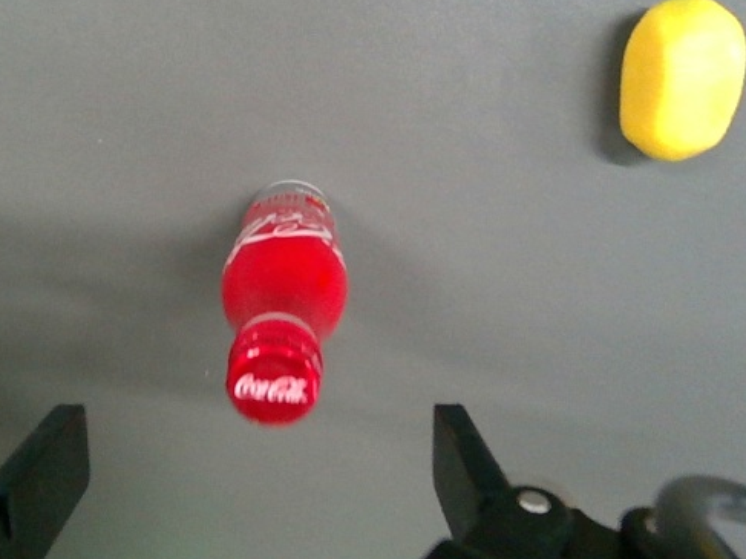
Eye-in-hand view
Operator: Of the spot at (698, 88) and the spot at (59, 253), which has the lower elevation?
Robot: spot at (59, 253)
